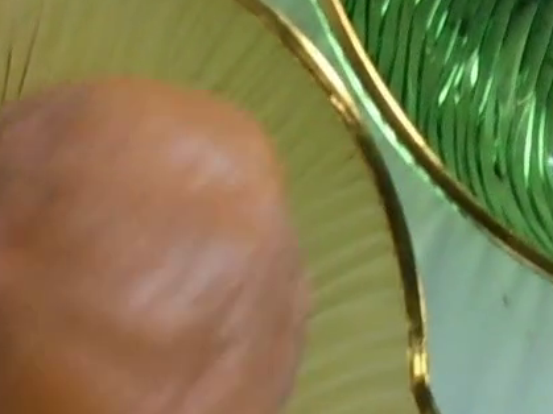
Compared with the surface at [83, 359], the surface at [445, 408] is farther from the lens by 8.6 cm.
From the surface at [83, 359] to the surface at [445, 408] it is 10.8 cm.
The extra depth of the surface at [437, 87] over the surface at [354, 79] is 3.4 cm.
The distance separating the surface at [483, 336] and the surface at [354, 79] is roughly 7.4 cm.
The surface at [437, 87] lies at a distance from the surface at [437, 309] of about 4.5 cm.
